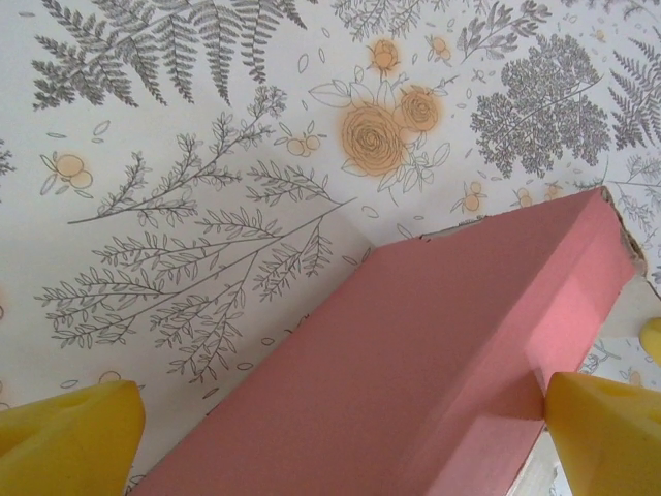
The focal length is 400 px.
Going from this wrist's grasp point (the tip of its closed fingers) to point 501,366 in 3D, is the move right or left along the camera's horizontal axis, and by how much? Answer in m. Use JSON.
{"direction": "right", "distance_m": 0.035}

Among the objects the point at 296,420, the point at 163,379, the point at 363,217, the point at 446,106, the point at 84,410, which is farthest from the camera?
the point at 446,106

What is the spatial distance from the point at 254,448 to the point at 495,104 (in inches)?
10.38

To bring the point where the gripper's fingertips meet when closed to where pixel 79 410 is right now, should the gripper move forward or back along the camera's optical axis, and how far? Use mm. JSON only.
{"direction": "back", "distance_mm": 17}

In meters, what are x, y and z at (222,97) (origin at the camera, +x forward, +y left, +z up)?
(0.204, 0.057, 0.077)

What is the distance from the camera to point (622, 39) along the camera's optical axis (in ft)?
1.140

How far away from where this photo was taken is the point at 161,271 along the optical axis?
18.3 centimetres

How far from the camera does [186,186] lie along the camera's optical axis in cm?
19.2

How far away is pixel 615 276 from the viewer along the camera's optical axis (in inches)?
4.31

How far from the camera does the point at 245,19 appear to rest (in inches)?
8.44

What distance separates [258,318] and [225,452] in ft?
0.249

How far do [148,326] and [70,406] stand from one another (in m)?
0.104

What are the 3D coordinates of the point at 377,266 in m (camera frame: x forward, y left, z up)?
(0.190, -0.020, -0.008)

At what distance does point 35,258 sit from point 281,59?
0.505ft

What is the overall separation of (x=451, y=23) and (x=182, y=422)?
0.290m

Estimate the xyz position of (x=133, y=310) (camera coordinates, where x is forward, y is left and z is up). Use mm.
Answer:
(177, 88, -27)

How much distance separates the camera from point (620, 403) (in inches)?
2.90

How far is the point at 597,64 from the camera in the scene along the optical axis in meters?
0.330

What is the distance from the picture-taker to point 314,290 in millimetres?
210

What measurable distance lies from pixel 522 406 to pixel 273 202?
5.94 inches

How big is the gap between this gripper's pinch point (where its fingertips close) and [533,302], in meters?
0.050

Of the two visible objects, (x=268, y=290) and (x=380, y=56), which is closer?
(x=268, y=290)

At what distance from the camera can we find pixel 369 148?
0.234 meters

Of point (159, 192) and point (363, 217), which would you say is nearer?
point (159, 192)

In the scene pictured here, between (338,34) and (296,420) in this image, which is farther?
(338,34)

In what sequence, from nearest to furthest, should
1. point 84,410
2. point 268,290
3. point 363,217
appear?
point 84,410 → point 268,290 → point 363,217

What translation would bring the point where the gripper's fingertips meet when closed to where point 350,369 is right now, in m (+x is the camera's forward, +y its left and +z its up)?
(0.026, -0.003, -0.002)
